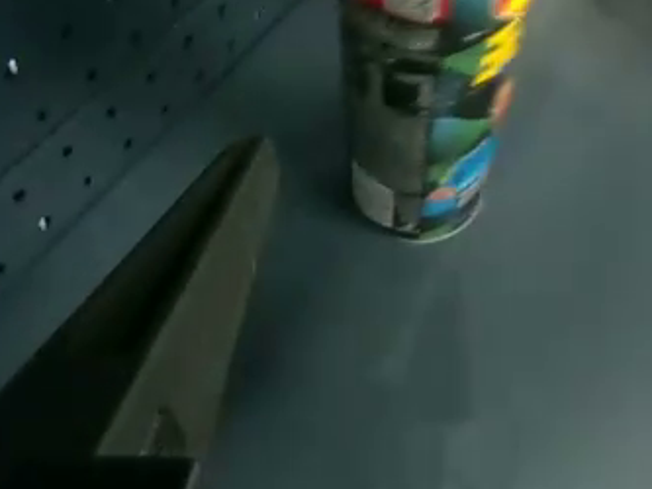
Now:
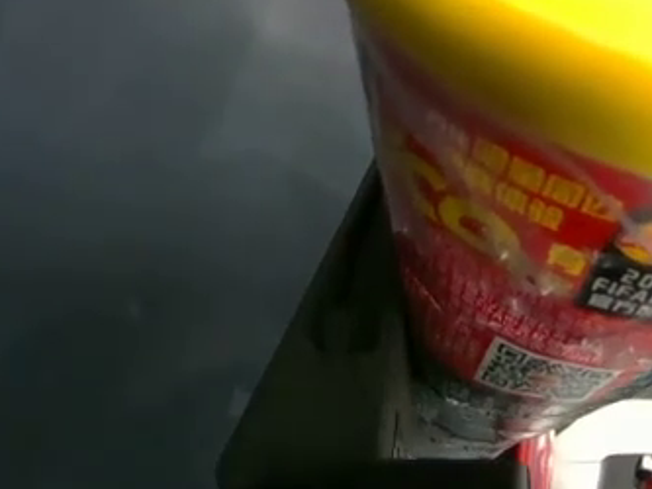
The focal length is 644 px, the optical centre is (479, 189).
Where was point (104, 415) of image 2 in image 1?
[424, 332]
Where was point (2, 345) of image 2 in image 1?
[368, 265]
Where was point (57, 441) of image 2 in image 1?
[393, 339]
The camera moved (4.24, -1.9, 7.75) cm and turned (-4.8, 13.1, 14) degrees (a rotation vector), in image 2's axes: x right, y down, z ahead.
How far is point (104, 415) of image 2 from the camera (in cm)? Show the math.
In image 1: (424, 332)
Lens distortion: small
With the camera's turn undone = (424, 332) rotated by (4.8, -13.1, -14) degrees = (305, 309)
Shift in x = 305 - 104 = 201 px
Pixels from centre = 305 - 479 = -174 px
Depth = (focal length × move right - pixels from centre × move ahead) / shift = (644 × 4.24 - (-174) × 7.75) / 201 = (2730.56 - (-1348.5)) / 201 = 4079.06 / 201 = 20.3 cm
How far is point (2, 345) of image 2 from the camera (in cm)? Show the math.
In image 1: (368, 265)
Lens distortion: small
With the camera's turn undone = (368, 265) rotated by (4.8, -13.1, -14) degrees = (227, 259)
Shift in x = 227 - 2 = 225 px
Pixels from centre = 227 - 479 = -252 px
Depth = (focal length × move right - pixels from centre × move ahead) / shift = (644 × 4.24 - (-252) × 7.75) / 225 = (2730.56 - (-1953)) / 225 = 4683.56 / 225 = 20.8 cm
